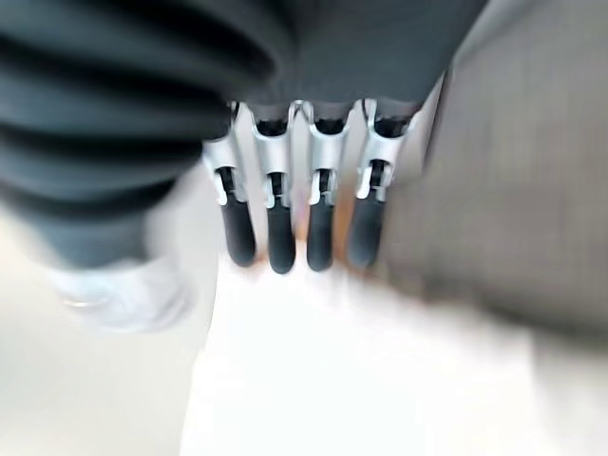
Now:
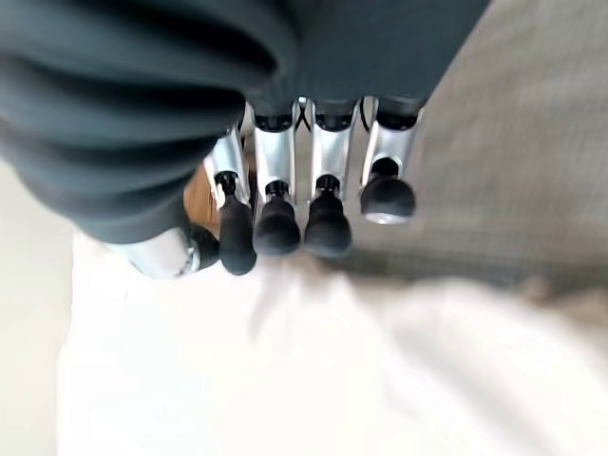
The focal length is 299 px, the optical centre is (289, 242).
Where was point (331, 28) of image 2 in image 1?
on the gripper
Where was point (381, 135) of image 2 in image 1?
on the gripper
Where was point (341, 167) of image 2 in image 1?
moved
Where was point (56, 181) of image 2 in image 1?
on the gripper
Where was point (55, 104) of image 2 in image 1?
on the gripper
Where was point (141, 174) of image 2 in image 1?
on the gripper
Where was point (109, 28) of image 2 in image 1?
on the gripper
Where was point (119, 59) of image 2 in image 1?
on the gripper
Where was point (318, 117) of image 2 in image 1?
on the gripper
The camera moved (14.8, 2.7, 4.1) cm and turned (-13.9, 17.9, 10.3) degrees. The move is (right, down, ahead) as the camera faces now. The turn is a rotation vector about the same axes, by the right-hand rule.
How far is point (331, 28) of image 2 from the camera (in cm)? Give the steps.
Match in image 1: it moves with the camera, so can't triangulate
Depth ≈ 6.0 cm
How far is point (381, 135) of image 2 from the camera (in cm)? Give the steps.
Match in image 1: it moves with the camera, so can't triangulate
Depth ≈ 11.7 cm
